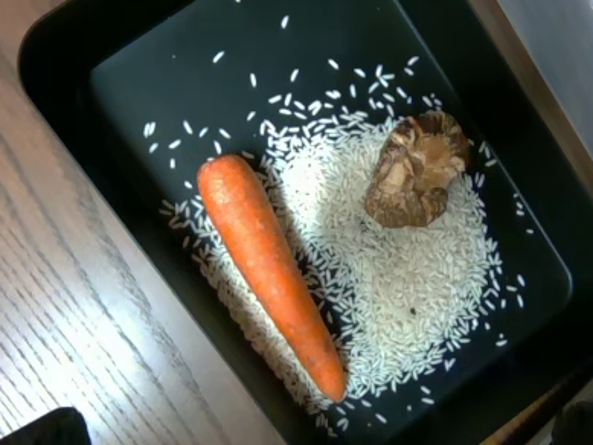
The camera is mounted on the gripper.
(1) If the camera had to dodge the black tray near (x=118, y=72), which way should it dodge, right or left?
Solution: right
(2) Seen from the wrist camera, should the robot steer its gripper right or left to retreat from the carrot?
Solution: right
(3) Going to the carrot and then back again, does the gripper move rightward first, in the camera's view?
Solution: no
